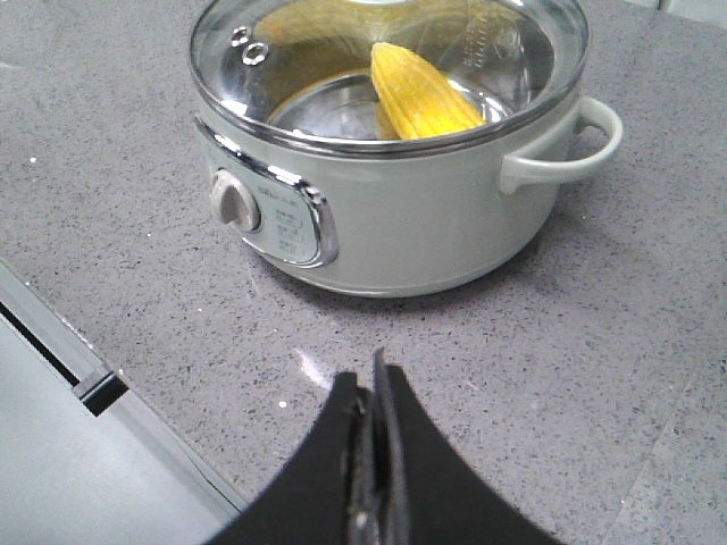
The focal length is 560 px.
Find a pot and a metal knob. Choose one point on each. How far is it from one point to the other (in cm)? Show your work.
Pot: at (357, 212), depth ≈ 29.5 cm
Metal knob: at (233, 201), depth ≈ 32.4 cm
Gap in the image plane ≈ 7.2 cm
Depth gap = 32.4 - 29.5 = 2.9 cm
Straight-line distance = √(gap in the image plane² + depth gap²) = √(7.2² + 2.9²) = 7.8 cm
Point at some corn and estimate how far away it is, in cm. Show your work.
Position in the image: (423, 107)
Edges: (391, 120), (440, 73)
Apparent span = √((440 - 391)² + (120 - 73)²) = 68 px
Real span ≈ 4.8 cm
Distance from the camera = focal length · real span / apparent span = 560 · 4.8 / 68 = 39.5 cm
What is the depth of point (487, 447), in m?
0.312
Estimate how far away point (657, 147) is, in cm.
46.8
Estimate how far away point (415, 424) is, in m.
0.089
